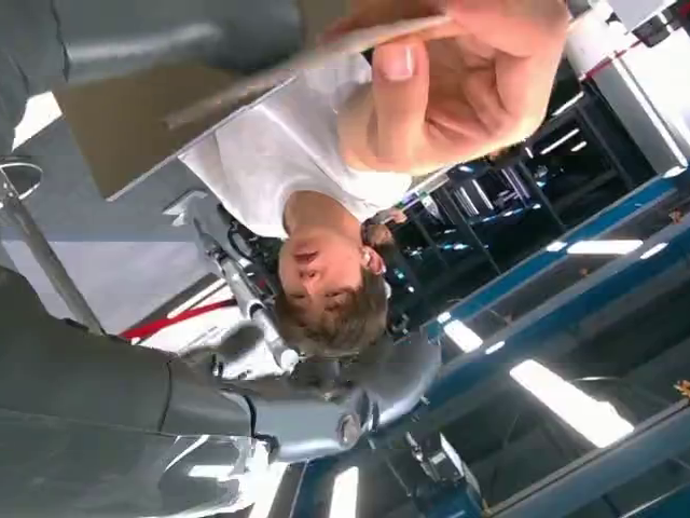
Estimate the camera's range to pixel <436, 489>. The depth is 83.4 in.
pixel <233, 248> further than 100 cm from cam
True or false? true
